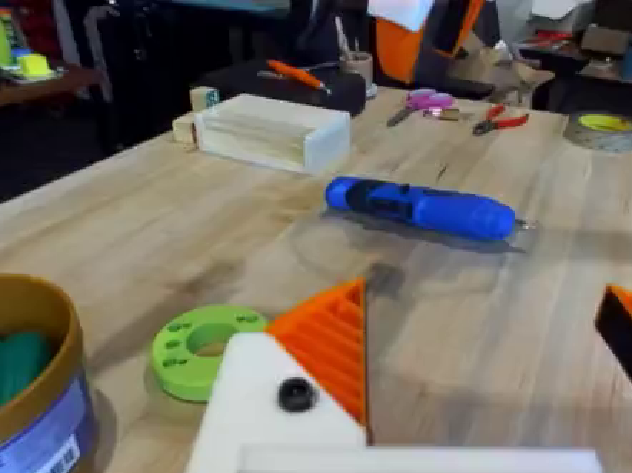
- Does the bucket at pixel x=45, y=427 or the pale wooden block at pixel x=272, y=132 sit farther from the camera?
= pale wooden block
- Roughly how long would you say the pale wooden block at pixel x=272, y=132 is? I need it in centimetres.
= 21.4
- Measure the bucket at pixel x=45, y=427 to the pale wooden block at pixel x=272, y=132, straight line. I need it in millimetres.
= 504
